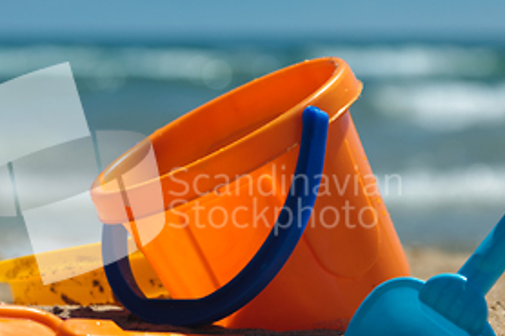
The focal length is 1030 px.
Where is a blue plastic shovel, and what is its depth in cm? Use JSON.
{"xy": [465, 289], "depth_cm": 58.1}
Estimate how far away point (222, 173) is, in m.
0.583
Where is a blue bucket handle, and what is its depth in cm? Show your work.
Pixel: (257, 262)
Edge pixels: (135, 315), (326, 153)
Size in pixels = √((326 − 135)² + (315 − 153)²) = 250 px
Actual size ≈ 14.6 cm
Distance = focal length × actual size / size in pixels = 1030 × 14.6 / 250 = 60.2 cm
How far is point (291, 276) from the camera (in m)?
0.642
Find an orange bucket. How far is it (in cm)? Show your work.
Pixel: (251, 197)
Edge pixels: (113, 164), (396, 237)
Size in pixels = √((396 − 113)² + (237 − 164)²) = 292 px
Actual size ≈ 18.2 cm
Distance = focal length × actual size / size in pixels = 1030 × 18.2 / 292 = 64.2 cm
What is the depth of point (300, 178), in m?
0.600
